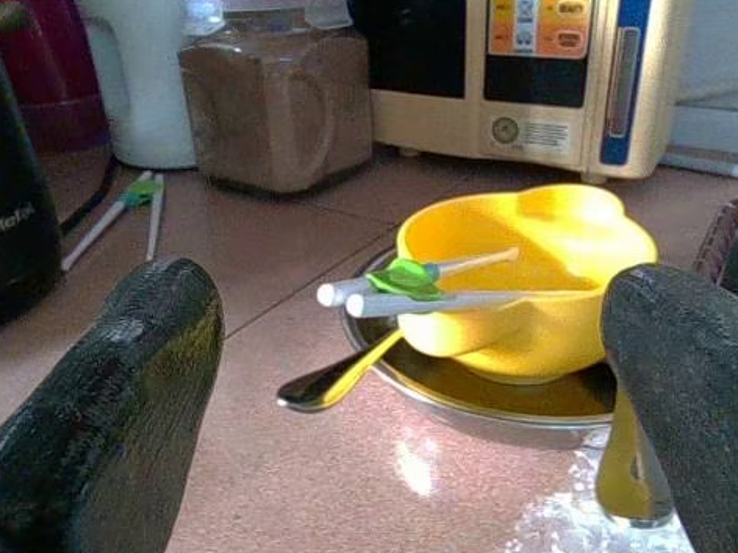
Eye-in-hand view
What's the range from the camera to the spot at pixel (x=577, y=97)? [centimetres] roughly 41.4 cm
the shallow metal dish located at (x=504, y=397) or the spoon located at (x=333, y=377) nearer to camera the spoon
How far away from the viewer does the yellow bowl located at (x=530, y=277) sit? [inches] roughly 12.3 in
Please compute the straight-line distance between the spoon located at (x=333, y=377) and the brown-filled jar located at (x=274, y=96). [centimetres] roughly 26.6 cm
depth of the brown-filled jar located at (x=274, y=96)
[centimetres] roughly 42.0 cm
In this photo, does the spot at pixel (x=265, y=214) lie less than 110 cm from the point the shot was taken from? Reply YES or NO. YES
